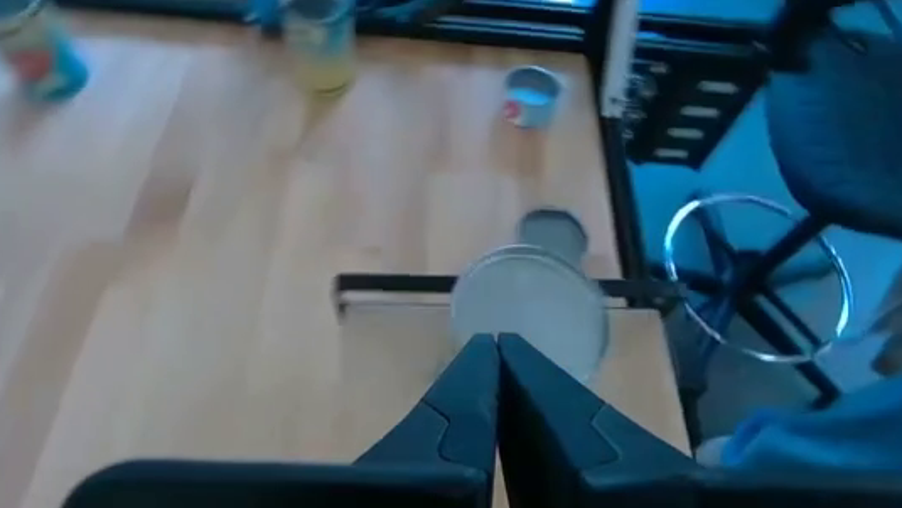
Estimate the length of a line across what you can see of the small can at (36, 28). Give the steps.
Real span ≈ 7.0 cm
Edge pixels: (4, 58), (55, 12)
Apparent span = √((55 - 4)² + (58 - 12)²) = 69 px
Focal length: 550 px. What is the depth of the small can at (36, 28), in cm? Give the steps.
Distance from the camera = focal length × real span / apparent span = 550 × 7.0 / 69 = 55.8 cm
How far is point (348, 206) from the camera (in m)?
0.55
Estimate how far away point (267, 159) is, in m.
0.57
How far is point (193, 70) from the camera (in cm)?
62.1
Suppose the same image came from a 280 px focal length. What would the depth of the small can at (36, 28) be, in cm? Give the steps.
Distance from the camera = focal length × real span / apparent span = 280 × 7.0 / 69 = 28.4 cm
